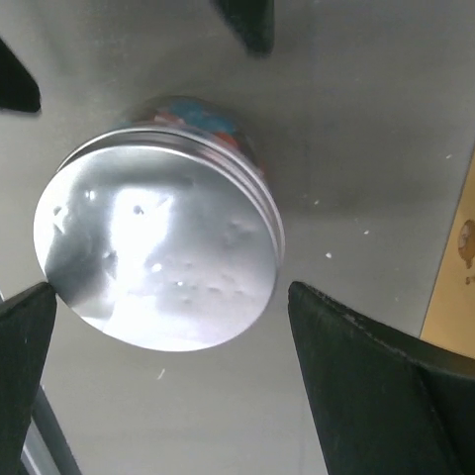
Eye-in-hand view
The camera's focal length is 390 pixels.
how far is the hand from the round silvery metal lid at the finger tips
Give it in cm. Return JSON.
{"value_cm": 3.2}
